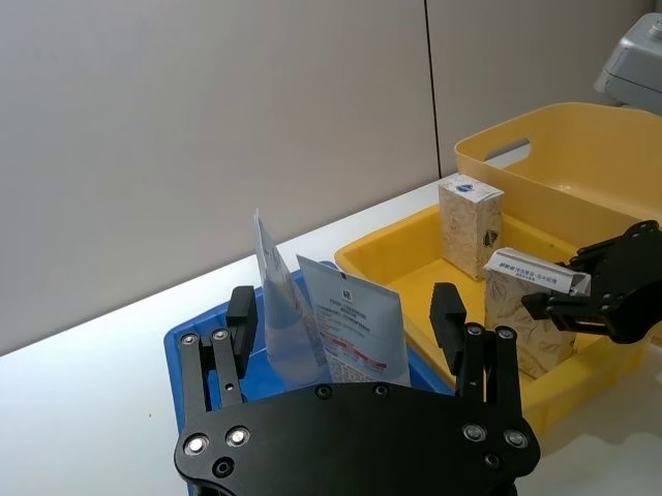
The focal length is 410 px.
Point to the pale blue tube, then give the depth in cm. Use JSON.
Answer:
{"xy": [271, 295], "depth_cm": 27.5}

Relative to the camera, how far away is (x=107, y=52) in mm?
409

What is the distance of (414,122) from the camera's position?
623 millimetres

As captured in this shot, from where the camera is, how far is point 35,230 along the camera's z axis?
448mm

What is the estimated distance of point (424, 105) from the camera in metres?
0.619

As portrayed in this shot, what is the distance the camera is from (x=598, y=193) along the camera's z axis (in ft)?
1.774

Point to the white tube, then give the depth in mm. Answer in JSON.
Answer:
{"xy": [352, 331], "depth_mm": 235}

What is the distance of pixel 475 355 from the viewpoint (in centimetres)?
14.4

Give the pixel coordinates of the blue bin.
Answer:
[271,374]

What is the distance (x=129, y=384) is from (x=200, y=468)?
36.8 cm

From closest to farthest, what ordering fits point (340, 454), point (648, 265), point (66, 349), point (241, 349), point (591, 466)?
point (340, 454)
point (241, 349)
point (648, 265)
point (591, 466)
point (66, 349)

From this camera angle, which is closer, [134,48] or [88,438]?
[88,438]

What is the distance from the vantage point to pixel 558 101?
747mm

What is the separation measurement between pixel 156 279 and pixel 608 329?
499 millimetres

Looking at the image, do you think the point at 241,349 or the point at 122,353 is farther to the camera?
the point at 122,353

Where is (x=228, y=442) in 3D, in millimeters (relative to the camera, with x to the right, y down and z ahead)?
(-28, 52, 109)

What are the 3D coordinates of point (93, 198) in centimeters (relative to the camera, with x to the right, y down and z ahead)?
(-27.0, -5.8, 46.1)

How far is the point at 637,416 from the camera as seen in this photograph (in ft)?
1.021

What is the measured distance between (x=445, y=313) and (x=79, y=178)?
1.452ft

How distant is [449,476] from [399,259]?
375 millimetres
